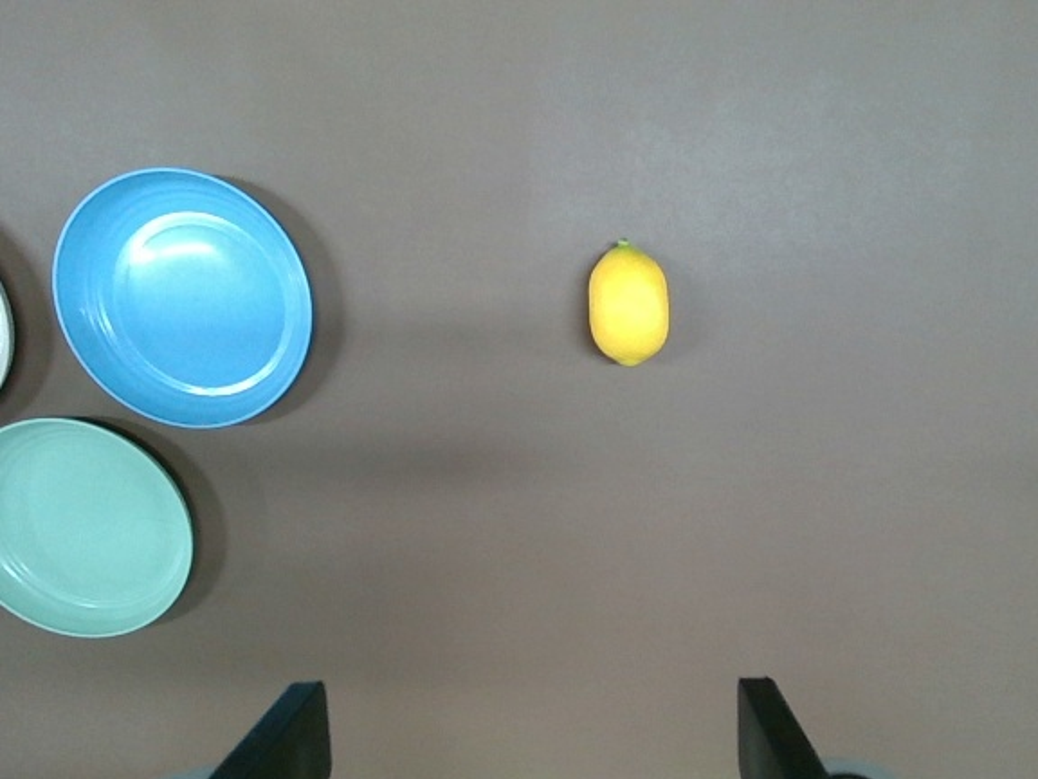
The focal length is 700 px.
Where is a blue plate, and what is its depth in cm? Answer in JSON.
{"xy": [182, 296], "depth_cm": 54.7}
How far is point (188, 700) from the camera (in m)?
0.651
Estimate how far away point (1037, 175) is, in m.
0.525
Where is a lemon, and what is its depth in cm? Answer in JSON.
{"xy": [626, 284], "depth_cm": 49.2}
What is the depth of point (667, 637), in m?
0.627
